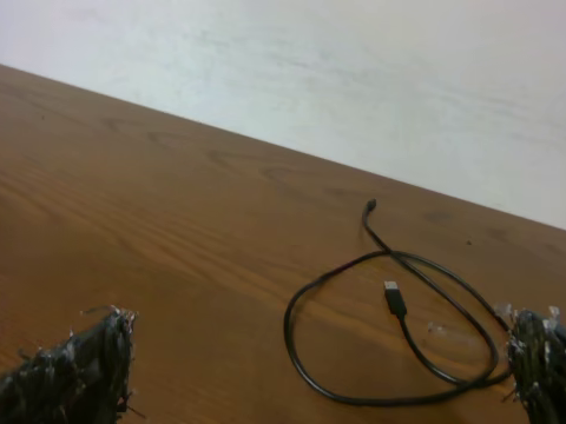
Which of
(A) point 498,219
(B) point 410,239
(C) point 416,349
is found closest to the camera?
(C) point 416,349

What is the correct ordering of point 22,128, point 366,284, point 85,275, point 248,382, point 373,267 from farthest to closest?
point 22,128 > point 373,267 > point 366,284 > point 85,275 > point 248,382

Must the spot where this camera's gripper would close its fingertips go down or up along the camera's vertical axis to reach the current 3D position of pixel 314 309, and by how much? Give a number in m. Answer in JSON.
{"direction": "down", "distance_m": 0.051}

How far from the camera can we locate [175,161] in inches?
21.50

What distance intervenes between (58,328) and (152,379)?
0.280 feet

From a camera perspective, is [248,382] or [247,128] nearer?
[248,382]

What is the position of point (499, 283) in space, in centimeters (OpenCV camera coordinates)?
(23.8, 7.8, 40.2)

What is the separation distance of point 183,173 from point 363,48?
308 millimetres

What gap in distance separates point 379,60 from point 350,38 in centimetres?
5.2

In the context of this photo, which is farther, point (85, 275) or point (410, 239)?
point (410, 239)

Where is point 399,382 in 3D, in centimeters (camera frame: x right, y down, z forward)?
(8.8, 12.9, 28.2)

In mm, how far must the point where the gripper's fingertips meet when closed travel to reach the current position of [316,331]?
231

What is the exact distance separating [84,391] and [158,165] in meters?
0.471

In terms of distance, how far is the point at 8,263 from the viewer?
0.339 m

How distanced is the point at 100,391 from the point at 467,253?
1.448 feet

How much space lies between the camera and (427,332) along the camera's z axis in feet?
1.078

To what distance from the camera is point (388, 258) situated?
1.362 ft

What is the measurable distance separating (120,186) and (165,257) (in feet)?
0.486

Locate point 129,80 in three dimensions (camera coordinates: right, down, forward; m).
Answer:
(-0.279, -0.240, 0.715)

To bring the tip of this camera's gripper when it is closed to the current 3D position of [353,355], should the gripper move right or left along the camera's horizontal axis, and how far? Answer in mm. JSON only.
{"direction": "right", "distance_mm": 49}

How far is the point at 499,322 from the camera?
13.76 inches

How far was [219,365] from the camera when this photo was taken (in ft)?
0.915

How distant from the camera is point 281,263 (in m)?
0.386

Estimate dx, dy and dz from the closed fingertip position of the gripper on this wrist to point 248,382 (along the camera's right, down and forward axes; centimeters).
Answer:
(-3.1, 8.4, 17.5)

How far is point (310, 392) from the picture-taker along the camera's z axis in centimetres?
26.8

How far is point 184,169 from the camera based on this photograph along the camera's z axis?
20.97 inches
